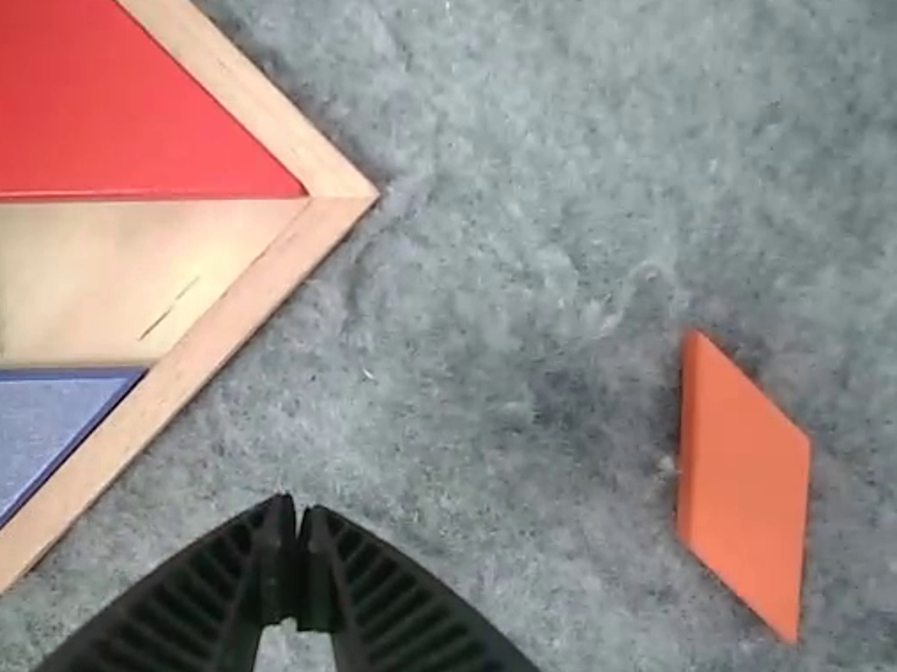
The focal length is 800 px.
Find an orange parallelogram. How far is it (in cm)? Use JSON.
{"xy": [742, 483], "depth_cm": 17.4}
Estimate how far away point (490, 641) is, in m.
0.098
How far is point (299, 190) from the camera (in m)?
0.164
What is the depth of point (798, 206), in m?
0.173
